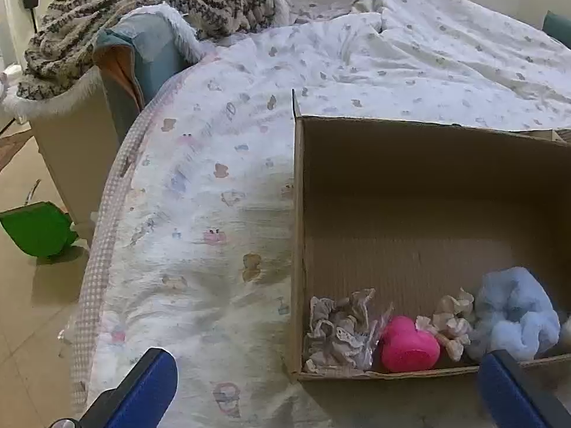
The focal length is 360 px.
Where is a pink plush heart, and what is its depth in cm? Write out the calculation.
Location: (405, 345)
Endpoints: (379, 344), (439, 344)
Size in the image = 439 − 379 = 60 px
Physical size ≈ 4.6 cm
Distance = focal length × physical size / size in the image = 360 × 4.6 / 60 = 27.6 cm
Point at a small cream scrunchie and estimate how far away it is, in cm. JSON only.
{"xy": [452, 322], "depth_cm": 27.5}
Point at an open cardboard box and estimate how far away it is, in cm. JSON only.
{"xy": [449, 151], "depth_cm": 28.9}
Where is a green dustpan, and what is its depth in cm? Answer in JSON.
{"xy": [36, 231], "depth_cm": 83.9}
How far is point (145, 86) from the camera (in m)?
0.46
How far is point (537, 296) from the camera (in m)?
0.26
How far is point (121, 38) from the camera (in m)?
0.38
